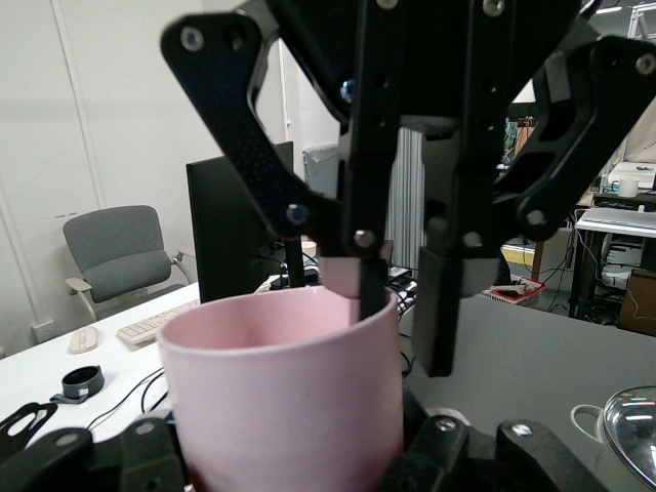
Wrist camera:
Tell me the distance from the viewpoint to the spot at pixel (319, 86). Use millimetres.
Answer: Somewhere near 106 millimetres.
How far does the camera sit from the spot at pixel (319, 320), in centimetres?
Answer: Around 15.6 centimetres.
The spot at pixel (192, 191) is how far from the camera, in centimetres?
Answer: The spot at pixel (192, 191) sits about 67.7 centimetres away.
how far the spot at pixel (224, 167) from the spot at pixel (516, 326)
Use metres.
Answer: Around 0.795 metres.
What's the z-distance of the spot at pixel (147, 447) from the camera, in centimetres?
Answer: Depth: 10.1 centimetres.
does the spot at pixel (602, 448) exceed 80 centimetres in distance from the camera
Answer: no
